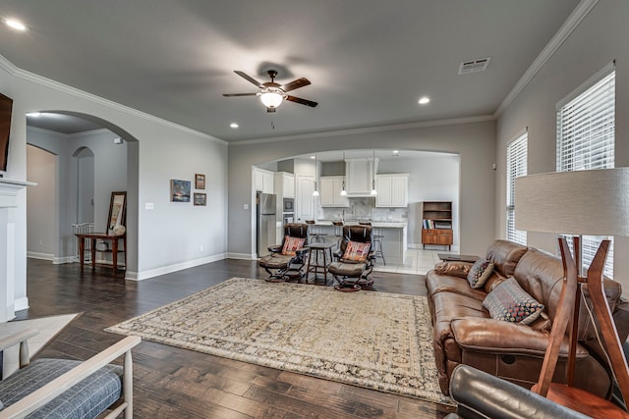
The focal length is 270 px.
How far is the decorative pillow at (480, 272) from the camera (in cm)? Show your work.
Edge pixels: (489, 259), (470, 287)
True size ≈ 37.0 cm
Apparent size = sqrt((489 - 470)^2 + (287 - 259)^2) = 34 px
Depth = focal length * true size / apparent size = 270 * 37.0 / 34 = 293.8 cm
